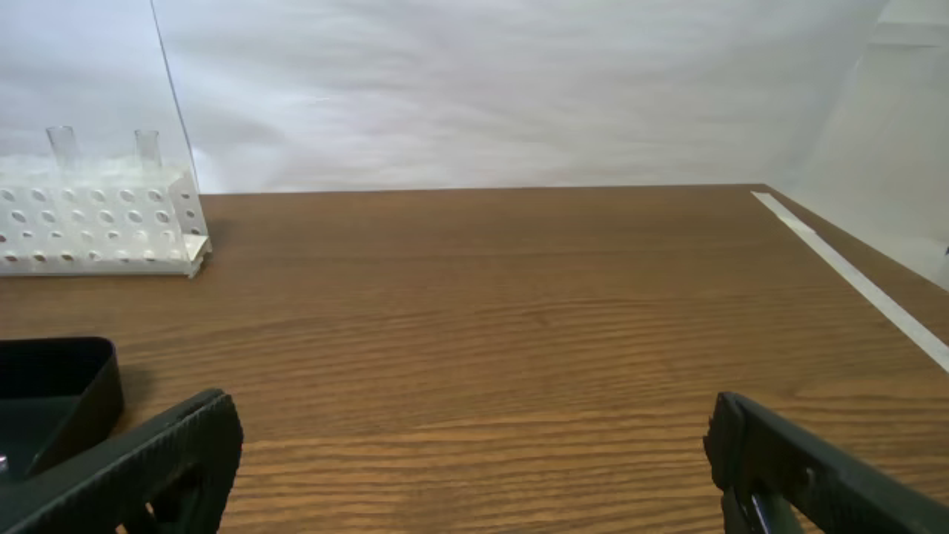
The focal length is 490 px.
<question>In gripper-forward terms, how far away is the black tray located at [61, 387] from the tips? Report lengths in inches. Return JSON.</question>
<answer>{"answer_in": 6.3}</answer>
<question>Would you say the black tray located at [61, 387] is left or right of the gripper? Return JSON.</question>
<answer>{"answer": "left"}</answer>
